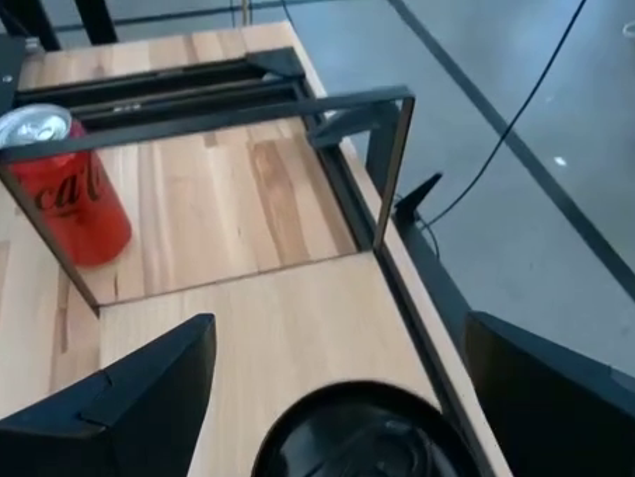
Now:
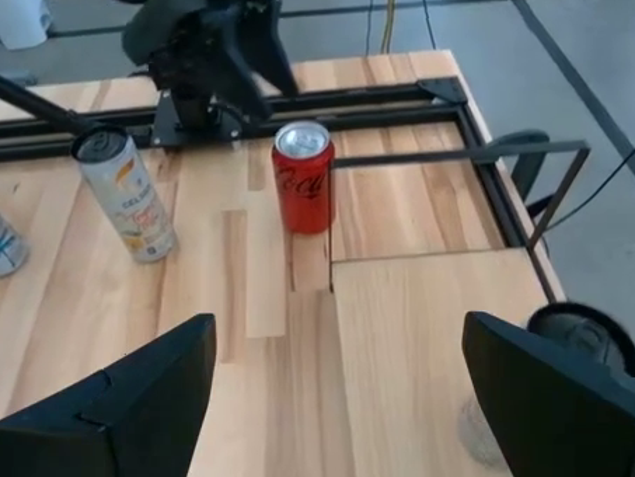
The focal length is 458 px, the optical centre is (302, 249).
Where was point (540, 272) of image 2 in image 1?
[394, 282]
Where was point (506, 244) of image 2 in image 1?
[357, 248]
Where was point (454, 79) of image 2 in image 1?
[290, 50]
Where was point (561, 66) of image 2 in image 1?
[436, 54]
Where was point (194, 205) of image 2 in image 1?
out of view
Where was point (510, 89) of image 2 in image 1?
[391, 79]
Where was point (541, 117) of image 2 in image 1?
[423, 104]
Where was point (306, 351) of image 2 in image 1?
hidden
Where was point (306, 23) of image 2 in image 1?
[176, 24]
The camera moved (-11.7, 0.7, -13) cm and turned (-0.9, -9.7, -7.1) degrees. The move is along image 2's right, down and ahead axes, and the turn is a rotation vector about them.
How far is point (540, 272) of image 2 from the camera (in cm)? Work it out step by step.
Match in image 1: (394, 282)
Lens distortion: small
Corrected for the turn = (394, 282) rotated by (0.9, 9.7, 7.1) degrees = (473, 293)
Disparity in x = 473 − 540 = -67 px
Pixels from centre = 473 − 302 = 171 px
Depth = (focal length × move right − pixels from centre × move ahead) ÷ disparity = (458 × (-11.7) − 171 × (-13)) ÷ (-67) = (-5358.6 − (-2223)) ÷ (-67) = -3135.6 ÷ (-67) = 46.8 cm
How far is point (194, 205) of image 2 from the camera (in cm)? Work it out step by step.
Match in image 1: out of view, so can't triangulate
Depth by eye ≈ 58.3 cm
